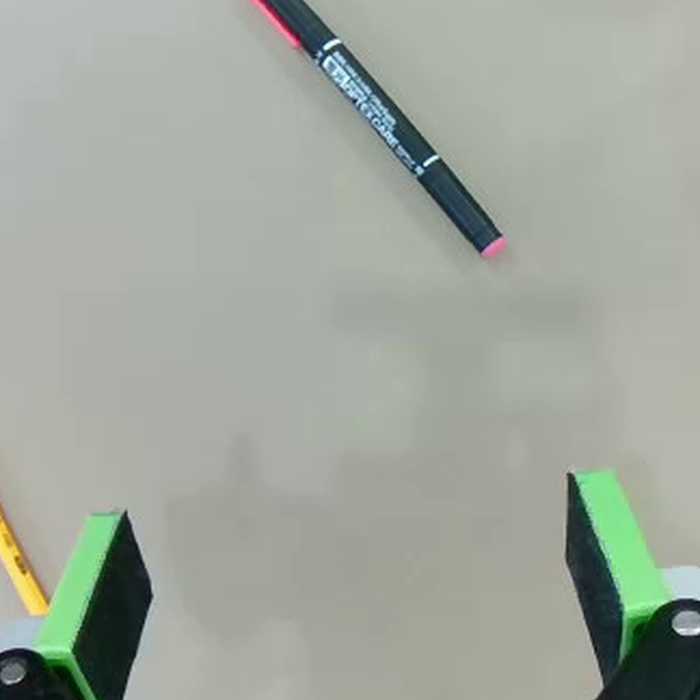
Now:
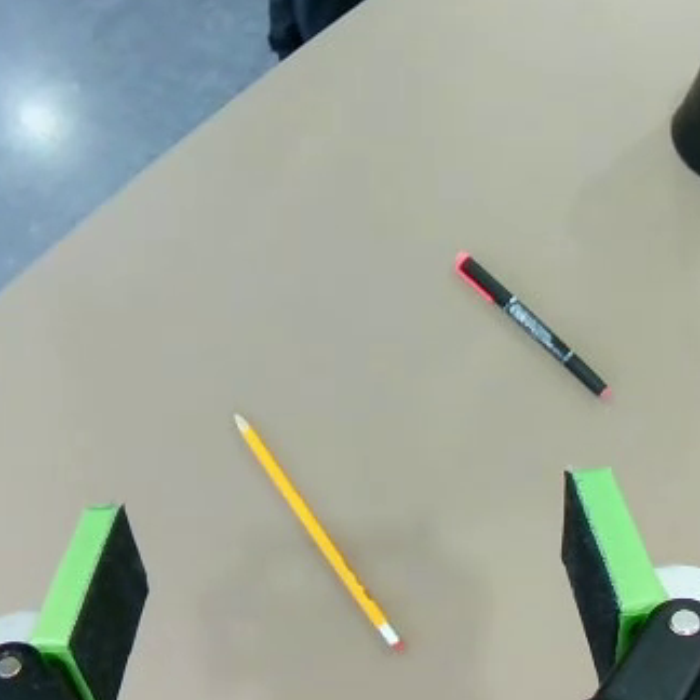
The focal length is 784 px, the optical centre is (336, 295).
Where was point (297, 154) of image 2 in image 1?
out of view
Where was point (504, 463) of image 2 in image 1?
[271, 363]
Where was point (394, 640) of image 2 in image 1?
hidden
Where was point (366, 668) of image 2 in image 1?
hidden
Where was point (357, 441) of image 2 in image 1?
[29, 290]
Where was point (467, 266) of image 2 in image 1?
out of view
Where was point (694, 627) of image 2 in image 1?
on the gripper
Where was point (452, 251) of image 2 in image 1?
out of view
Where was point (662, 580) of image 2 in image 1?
on the gripper
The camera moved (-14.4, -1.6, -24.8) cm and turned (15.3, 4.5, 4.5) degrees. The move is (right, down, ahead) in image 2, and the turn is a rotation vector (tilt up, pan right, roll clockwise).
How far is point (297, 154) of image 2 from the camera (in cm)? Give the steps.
Same point in image 1: out of view, so can't triangulate
Depth by eye ≈ 57.6 cm
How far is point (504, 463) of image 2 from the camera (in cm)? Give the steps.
Same point in image 1: (271, 363)
Lens distortion: small
Without the rotation = (271, 363) rotated by (-15.3, -4.5, -4.5) degrees = (217, 594)
Disparity in x = 217 - 504 = -287 px
Pixels from centre = 217 - 336 = -119 px
Depth = (focal length * move right - pixels from centre * move ahead) / disparity = (784 * (-14.4) - (-119) * (-24.8)) / (-287) = (-11289.6 - 2951.2) / (-287) = -14240.8 / (-287) = 49.6 cm
